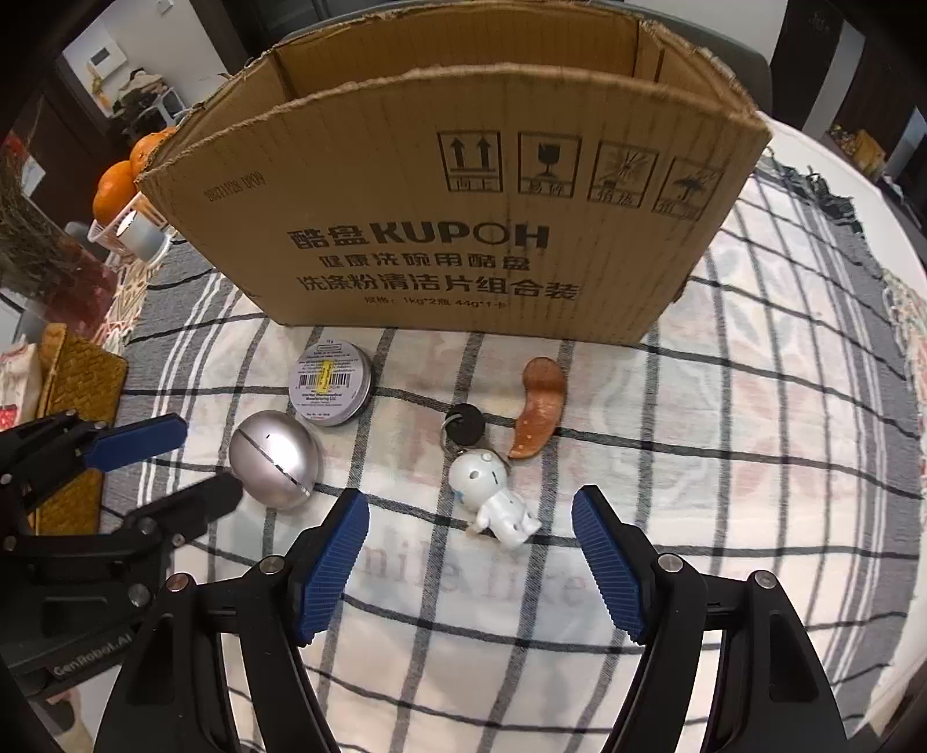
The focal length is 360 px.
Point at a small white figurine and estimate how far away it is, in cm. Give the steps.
Pixel: (478, 476)
Endpoints: (461, 454), (516, 545)
Apparent size = sqrt((516 - 461)**2 + (545 - 454)**2) = 106 px
Real size ~ 4.9 cm
Depth = focal length * real size / apparent size = 360 * 4.9 / 106 = 16.6 cm
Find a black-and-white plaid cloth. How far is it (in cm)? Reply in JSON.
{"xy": [754, 432], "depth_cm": 16.7}
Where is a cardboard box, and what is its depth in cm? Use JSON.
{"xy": [484, 165], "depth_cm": 8.5}
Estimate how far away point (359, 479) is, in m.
0.186
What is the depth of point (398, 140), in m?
0.078
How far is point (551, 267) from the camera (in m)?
0.129
